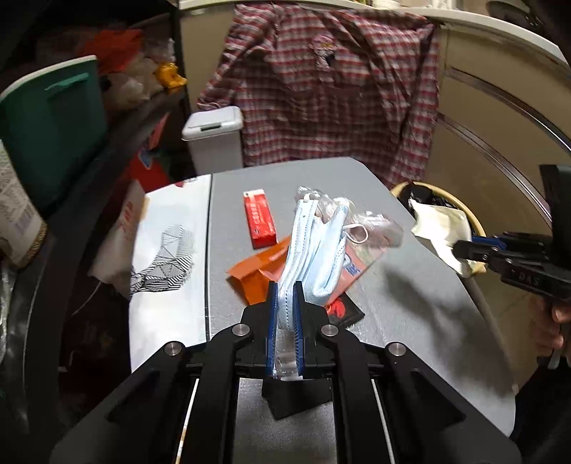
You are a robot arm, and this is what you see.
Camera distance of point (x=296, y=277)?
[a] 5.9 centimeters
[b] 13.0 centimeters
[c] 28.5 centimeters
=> b
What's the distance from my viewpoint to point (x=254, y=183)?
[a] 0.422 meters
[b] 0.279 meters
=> a
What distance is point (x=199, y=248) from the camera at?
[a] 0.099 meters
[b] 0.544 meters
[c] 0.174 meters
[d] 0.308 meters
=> d
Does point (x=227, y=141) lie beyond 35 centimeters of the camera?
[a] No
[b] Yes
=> b
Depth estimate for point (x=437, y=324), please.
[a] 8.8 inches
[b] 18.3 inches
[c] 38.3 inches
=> a
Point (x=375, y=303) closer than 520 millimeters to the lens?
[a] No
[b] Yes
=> b
